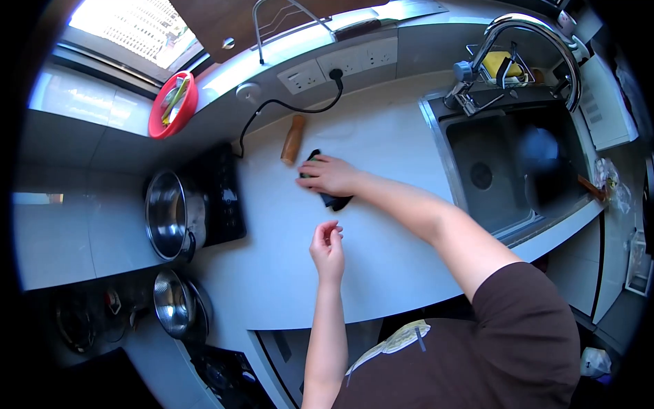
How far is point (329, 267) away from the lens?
1.259 feet

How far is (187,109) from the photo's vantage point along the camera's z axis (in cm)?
35.8

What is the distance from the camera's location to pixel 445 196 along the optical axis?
1.479 ft

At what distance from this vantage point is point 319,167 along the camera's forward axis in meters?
0.499

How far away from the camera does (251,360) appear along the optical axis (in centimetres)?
59.4

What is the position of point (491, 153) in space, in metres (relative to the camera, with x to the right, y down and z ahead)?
(0.566, -0.180, 0.556)

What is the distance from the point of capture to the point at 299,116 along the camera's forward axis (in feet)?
1.706

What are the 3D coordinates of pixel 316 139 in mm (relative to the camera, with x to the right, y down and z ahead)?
(-29, -168, 528)

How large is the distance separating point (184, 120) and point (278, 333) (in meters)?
0.848

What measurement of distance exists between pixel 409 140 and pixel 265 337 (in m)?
0.858

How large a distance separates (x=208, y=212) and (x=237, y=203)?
9.0cm

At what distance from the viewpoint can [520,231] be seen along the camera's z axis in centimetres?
41.4

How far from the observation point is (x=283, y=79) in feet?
1.261

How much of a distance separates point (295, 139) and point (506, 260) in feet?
1.687

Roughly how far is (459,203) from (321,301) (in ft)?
1.291

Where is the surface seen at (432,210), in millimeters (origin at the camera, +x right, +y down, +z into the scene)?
(163, 9, 298)

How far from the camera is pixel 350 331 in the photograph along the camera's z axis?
209.5 cm
